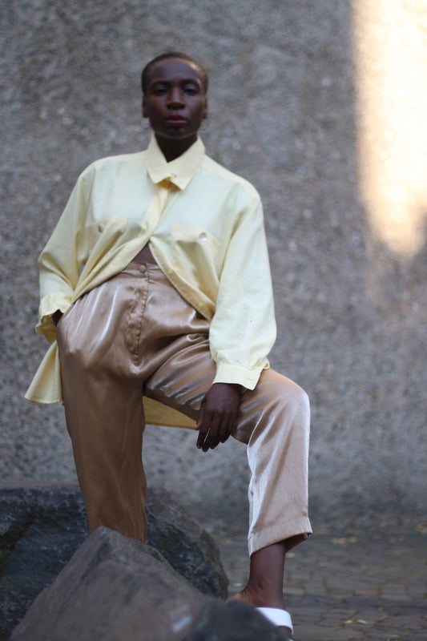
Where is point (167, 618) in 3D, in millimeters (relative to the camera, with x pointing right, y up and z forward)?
(-85, -542, 1525)

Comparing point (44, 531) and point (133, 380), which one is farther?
point (44, 531)

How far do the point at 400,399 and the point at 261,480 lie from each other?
3174 mm

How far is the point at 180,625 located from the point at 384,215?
4188 mm

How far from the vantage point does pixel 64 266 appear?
2.92 m

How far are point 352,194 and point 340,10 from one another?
115 centimetres

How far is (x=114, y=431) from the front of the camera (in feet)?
8.80

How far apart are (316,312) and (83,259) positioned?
8.20ft

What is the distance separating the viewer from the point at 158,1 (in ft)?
16.6

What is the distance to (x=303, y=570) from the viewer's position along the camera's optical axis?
4.21m

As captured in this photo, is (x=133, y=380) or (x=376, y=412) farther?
(x=376, y=412)

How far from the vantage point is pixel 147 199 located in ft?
9.08

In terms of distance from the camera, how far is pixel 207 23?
510 centimetres

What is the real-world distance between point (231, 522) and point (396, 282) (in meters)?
1.84

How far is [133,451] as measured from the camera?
2758 mm

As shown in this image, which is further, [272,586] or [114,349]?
[114,349]

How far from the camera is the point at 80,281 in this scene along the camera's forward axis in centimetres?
281

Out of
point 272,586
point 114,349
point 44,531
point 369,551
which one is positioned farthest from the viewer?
point 369,551

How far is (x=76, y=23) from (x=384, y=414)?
305 centimetres

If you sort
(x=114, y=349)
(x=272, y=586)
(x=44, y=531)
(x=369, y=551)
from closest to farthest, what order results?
(x=272, y=586) < (x=114, y=349) < (x=44, y=531) < (x=369, y=551)

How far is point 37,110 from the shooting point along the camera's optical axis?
5020 millimetres

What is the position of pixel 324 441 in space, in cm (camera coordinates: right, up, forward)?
(69, -75, 518)

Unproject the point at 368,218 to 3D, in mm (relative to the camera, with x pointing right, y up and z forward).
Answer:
(984, 647, 5301)
